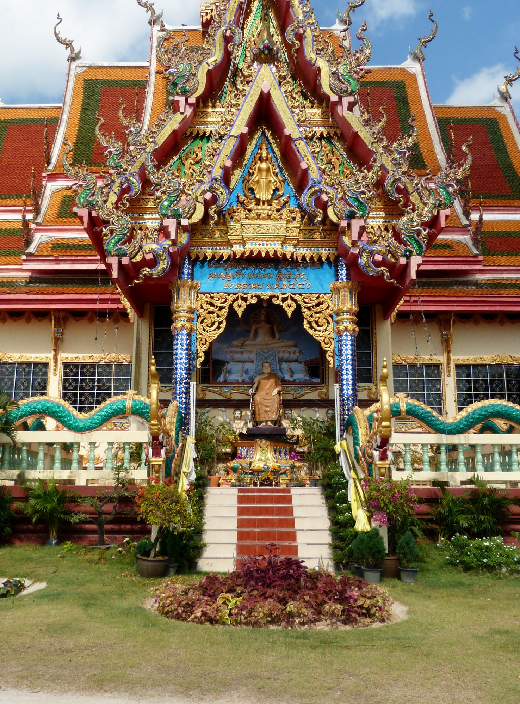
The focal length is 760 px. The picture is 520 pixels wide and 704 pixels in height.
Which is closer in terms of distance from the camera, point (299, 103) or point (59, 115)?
point (299, 103)

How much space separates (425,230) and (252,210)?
2.50 m

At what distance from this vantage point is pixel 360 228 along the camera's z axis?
10498mm

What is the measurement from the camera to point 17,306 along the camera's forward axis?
13.5 m

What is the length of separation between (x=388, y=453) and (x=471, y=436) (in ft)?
4.67

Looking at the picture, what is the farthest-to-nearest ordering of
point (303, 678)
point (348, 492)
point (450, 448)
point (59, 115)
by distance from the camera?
point (59, 115), point (450, 448), point (348, 492), point (303, 678)

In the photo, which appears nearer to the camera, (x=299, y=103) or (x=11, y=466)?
(x=11, y=466)

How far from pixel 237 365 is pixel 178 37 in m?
7.79

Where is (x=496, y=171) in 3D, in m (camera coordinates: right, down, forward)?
(5.19, -3.98, 16.74)

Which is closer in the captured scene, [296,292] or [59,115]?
[296,292]

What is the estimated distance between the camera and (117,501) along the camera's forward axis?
9175 millimetres

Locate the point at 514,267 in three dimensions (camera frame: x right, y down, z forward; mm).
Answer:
(4825, -1608, 14529)

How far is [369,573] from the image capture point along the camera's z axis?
7738 mm

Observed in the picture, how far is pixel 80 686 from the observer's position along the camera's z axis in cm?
454

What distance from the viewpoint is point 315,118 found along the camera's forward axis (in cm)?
1172

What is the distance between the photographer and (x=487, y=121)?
58.4 ft

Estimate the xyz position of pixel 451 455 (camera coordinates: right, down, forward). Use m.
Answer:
(2.64, 1.42, 10.71)

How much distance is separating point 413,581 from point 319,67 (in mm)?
7353

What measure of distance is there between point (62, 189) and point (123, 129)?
1780 millimetres

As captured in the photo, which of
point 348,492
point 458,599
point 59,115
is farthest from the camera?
point 59,115

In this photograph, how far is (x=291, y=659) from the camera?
524 centimetres

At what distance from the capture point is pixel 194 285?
10.8m

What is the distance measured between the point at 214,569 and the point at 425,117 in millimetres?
12216
